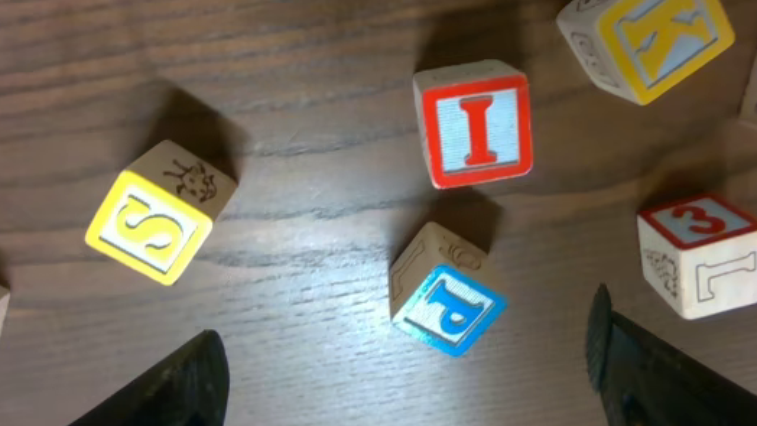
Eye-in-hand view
In this photo, with respect to the block at (169,194), does the wooden cube at (471,94) appear left or right? Answer in JSON. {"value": "right"}
To land on the wooden cube at (471,94), should the block at (169,194) move up or down on screen? Answer in JSON. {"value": "up"}
